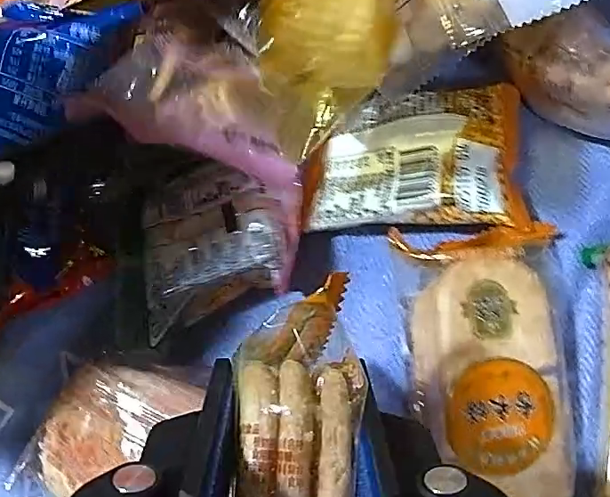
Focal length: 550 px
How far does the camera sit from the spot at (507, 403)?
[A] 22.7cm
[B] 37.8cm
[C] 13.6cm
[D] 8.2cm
[C] 13.6cm
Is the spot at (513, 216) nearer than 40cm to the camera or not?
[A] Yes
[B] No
[A] Yes
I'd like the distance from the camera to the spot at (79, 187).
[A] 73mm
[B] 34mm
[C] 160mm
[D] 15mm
[C] 160mm
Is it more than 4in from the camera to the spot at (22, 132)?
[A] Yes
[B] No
[A] Yes
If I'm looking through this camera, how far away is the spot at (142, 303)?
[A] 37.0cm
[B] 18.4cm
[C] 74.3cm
[B] 18.4cm
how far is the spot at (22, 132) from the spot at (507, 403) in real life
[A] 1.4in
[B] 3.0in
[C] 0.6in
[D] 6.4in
[D] 6.4in
